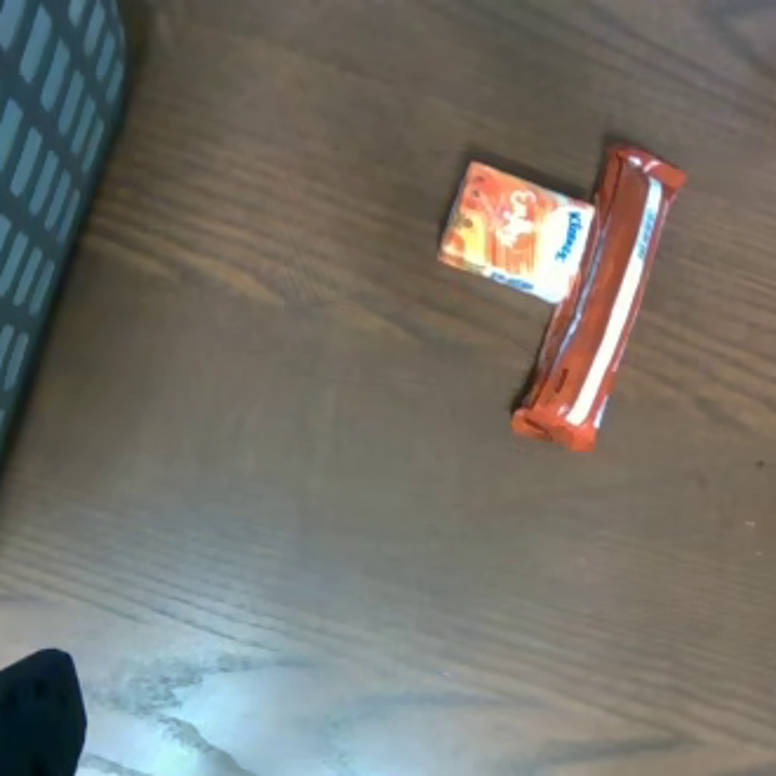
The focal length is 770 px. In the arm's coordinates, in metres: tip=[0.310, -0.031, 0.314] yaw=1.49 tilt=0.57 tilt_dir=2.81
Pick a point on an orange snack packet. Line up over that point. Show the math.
Orange snack packet: at (516, 226)
Going straight down, the gripper lands at: (341, 543)
Gap right in the image ≈ 0.089 m
Gap up in the image ≈ 0.172 m
Image right, in the arm's axes = (cos(yaw), sin(yaw)) = (cos(1.49), sin(1.49)) = (0.081, 0.997)
Image up, in the arm's axes = (-sin(yaw), cos(yaw)) = (-0.997, 0.081)
Move = gap right × image right + gap up × image up = 0.089 × (0.081, 0.997) + 0.172 × (-0.997, 0.081) = (-0.164, 0.103) m
Target = tip + move = (0.310, -0.031) + (-0.164, 0.103) = (0.146, 0.072) m
Length of the move = √((-0.164)² + 0.103²) = 0.194 m
Lined up before the move (within 0.02 m)? 0.194 ≥ 0.02, so no
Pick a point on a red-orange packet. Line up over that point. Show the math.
Red-orange packet: at (558, 415)
Going straight down, the gripper lands at: (341, 543)
Gap right in the image ≈ 0.116 m
Gap up in the image ≈ 0.071 m
Image right, in the arm's axes = (cos(yaw), sin(yaw)) = (cos(1.49), sin(1.49)) = (0.081, 0.997)
Image up, in the arm's axes = (-sin(yaw), cos(yaw)) = (-0.997, 0.081)
Move = gap right × image right + gap up × image up = 0.116 × (0.081, 0.997) + 0.071 × (-0.997, 0.081) = (-0.061, 0.121) m
Target = tip + move = (0.310, -0.031) + (-0.061, 0.121) = (0.249, 0.090) m
Length of the move = √((-0.061)² + 0.121²) = 0.136 m
Lined up before the move (within 0.02 m)? 0.136 ≥ 0.02, so no
